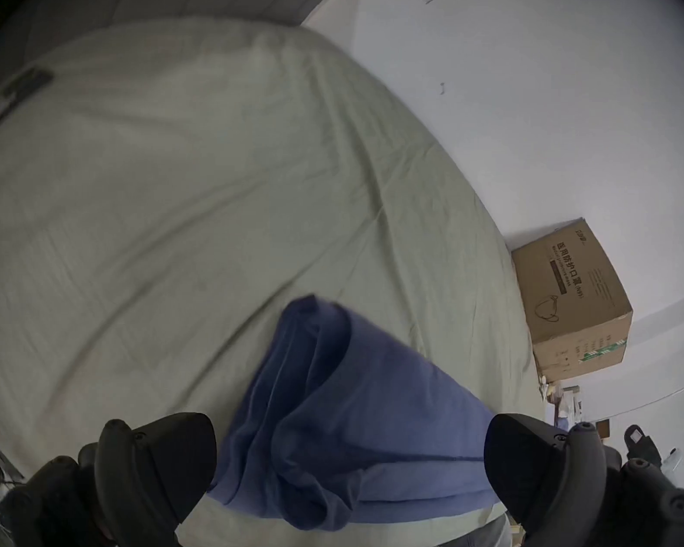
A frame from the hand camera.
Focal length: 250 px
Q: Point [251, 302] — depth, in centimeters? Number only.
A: 14.3
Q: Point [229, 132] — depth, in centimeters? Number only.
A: 18.6
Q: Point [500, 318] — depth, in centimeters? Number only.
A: 50.6
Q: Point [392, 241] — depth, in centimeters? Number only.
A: 28.1
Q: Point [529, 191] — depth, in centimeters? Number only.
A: 92.2
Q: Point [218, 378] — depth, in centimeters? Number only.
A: 11.0
